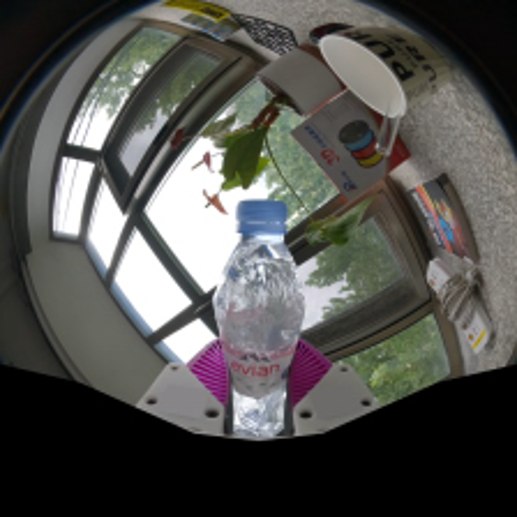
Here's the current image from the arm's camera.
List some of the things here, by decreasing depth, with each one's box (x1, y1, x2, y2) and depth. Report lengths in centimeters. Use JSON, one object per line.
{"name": "green potted plant", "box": [171, 95, 372, 245], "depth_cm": 39.6}
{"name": "colorful small box", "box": [291, 90, 411, 203], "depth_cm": 35.1}

